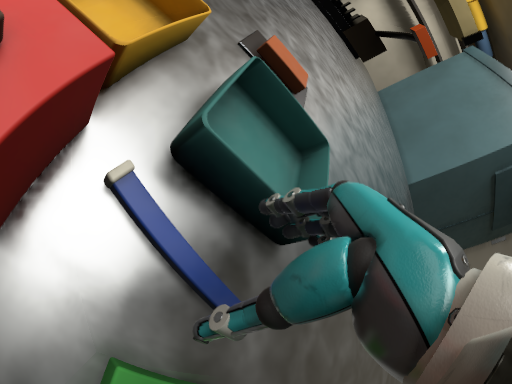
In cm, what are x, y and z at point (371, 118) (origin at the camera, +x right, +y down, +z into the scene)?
(52.7, -33.5, 95.5)

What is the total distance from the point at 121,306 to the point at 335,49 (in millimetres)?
1291

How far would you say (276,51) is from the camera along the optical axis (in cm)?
29.2

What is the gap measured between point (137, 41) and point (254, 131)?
0.145 meters

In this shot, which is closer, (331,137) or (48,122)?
(48,122)

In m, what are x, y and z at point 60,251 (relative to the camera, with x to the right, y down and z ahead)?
(-0.097, 0.030, 0.087)

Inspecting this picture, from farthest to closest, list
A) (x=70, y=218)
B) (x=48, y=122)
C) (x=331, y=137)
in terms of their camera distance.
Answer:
(x=331, y=137), (x=70, y=218), (x=48, y=122)

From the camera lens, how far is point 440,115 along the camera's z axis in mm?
1477

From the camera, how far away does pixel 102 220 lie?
10.9 cm

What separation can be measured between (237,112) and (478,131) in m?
1.875

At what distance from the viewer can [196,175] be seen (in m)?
0.158

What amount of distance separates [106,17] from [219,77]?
0.428 ft

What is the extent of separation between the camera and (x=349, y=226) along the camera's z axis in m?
0.064

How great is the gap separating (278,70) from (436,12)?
4209 mm

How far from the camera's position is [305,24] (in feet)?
2.327

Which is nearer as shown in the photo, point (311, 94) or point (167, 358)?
point (167, 358)

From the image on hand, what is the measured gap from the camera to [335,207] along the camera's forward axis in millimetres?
74

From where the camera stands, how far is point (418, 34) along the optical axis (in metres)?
0.932

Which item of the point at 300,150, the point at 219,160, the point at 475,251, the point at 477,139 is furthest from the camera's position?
the point at 475,251

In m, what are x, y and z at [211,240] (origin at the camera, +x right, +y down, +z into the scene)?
(-0.031, 0.033, 0.159)

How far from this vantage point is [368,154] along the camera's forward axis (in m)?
0.617

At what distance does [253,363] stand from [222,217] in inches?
4.54

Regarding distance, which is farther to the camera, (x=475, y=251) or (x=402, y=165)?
(x=475, y=251)
